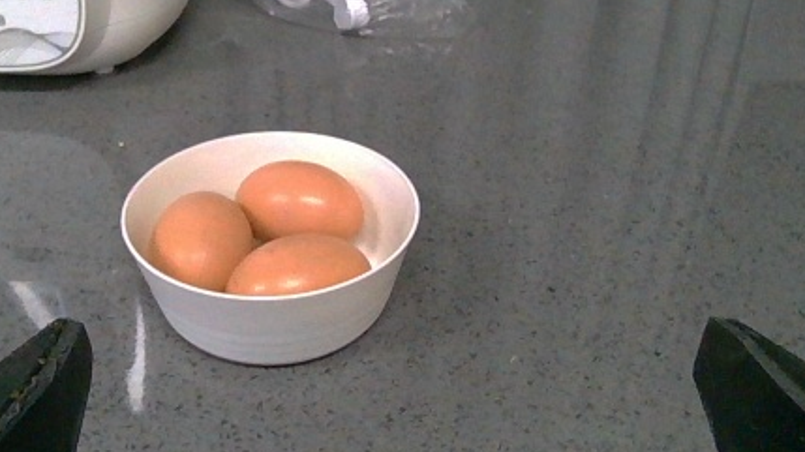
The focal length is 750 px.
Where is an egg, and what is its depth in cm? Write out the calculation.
Location: (293, 265)
Endpoints: (229, 277), (360, 251)
Size in the image = sqrt((360 - 229)^2 + (277 - 251)^2) = 134 px
Real size: about 5.0 cm
Depth = focal length * real size / size in the image = 750 * 5.0 / 134 = 28.0 cm
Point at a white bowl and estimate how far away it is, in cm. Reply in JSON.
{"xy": [293, 327], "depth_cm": 26.5}
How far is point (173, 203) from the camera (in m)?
0.313
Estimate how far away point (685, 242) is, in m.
0.354
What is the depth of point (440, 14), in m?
0.586
